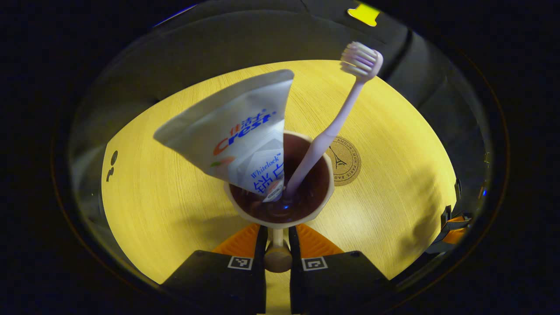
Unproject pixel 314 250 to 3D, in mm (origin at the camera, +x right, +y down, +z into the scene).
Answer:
(26, 74, 80)

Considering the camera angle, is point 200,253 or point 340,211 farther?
point 340,211

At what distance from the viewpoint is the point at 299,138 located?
0.326 feet

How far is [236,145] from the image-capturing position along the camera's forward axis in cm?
5.3

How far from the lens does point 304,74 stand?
0.986 feet

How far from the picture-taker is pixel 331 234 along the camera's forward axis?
0.516 feet

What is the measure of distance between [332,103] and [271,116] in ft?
0.853

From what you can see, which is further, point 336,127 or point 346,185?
point 346,185

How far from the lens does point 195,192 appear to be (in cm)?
17.5

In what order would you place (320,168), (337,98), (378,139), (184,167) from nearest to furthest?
(320,168)
(184,167)
(378,139)
(337,98)

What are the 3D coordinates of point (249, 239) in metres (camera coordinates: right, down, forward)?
(-0.025, 0.074, 0.098)

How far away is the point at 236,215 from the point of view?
166 millimetres

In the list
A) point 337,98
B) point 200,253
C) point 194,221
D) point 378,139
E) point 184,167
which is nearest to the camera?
point 200,253

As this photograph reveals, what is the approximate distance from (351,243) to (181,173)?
28.8 centimetres

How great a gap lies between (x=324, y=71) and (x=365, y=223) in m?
0.430

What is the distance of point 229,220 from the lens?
0.531 ft

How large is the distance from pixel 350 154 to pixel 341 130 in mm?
55

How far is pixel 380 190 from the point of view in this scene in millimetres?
183

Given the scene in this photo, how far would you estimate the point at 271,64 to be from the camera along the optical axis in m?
0.319

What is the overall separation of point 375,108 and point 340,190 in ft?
0.837

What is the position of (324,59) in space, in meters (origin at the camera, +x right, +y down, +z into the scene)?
(0.161, -0.406, 0.354)

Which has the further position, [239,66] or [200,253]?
[239,66]

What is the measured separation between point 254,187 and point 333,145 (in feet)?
0.580
